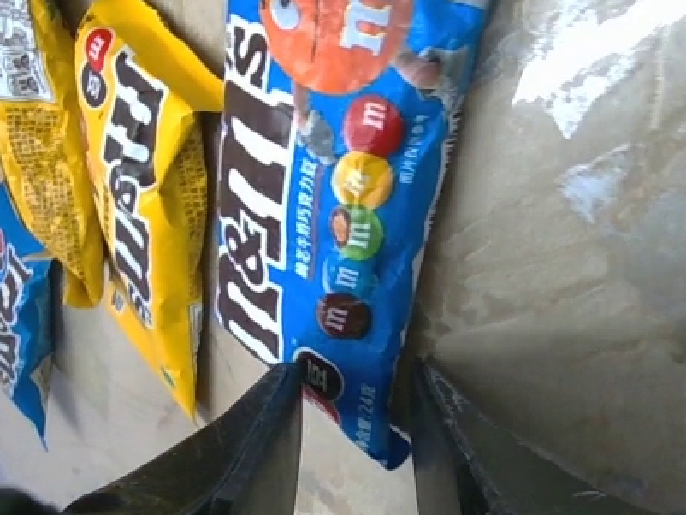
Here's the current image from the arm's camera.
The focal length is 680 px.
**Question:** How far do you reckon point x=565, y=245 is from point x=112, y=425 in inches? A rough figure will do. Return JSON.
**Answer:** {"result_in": 11}

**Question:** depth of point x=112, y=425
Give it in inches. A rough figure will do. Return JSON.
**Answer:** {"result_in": 13}

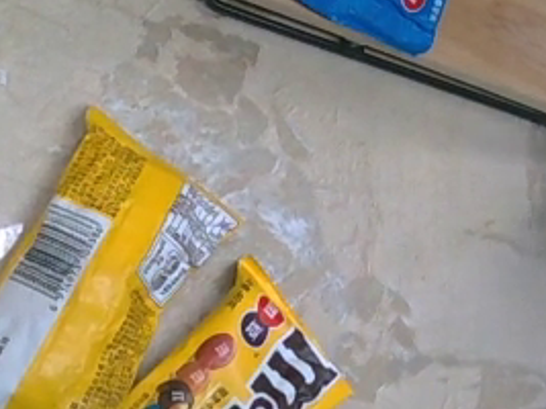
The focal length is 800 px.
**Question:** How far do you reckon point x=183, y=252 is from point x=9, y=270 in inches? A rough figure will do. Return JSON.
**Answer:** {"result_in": 2}

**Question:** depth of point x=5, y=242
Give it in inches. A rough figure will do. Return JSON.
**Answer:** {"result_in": 10}

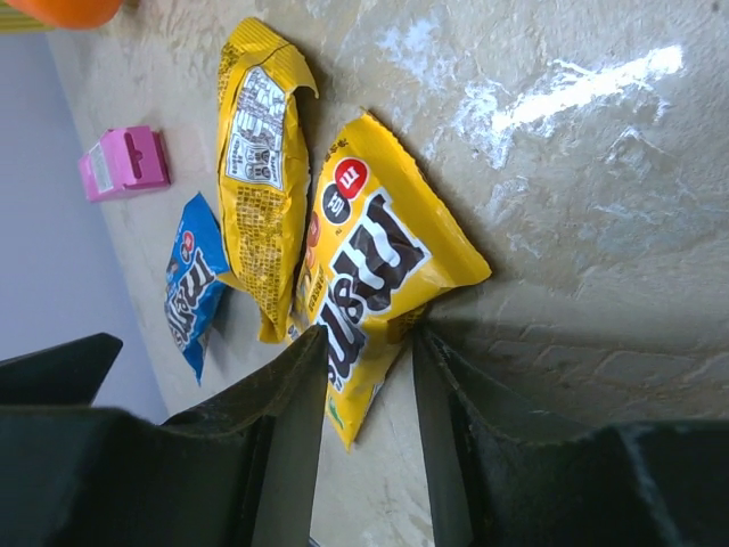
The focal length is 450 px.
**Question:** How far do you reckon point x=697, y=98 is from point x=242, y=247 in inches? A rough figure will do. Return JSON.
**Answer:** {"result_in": 6}

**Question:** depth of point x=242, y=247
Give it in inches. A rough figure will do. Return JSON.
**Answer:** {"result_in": 7}

